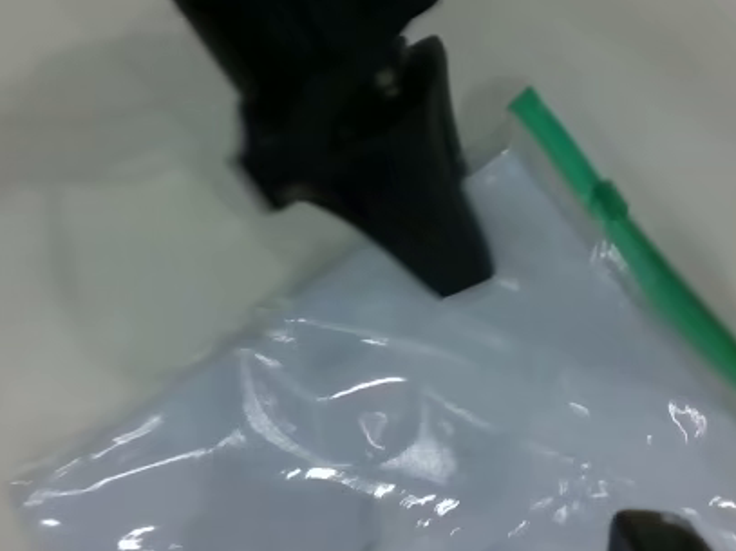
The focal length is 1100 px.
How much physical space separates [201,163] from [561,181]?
140mm

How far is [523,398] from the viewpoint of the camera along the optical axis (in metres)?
0.38

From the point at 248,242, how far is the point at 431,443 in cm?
10.5

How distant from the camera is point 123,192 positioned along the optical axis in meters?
0.43

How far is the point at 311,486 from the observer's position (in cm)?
37.0

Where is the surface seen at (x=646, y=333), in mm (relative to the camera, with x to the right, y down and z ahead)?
(97, 20, 390)

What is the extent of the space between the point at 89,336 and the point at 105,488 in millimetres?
59

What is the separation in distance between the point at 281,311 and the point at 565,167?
11.9 centimetres

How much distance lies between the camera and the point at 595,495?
36.3 centimetres

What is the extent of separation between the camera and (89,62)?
0.46 m

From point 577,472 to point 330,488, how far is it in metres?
0.08

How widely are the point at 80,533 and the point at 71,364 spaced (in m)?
0.06

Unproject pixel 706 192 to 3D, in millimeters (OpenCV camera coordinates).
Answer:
(124, -31, 415)

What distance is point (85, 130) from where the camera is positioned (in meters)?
0.45

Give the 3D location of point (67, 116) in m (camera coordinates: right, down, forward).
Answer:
(-0.123, -0.066, 0.449)

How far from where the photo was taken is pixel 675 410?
1.233 feet

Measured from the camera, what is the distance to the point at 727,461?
36.7 cm

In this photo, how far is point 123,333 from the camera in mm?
402
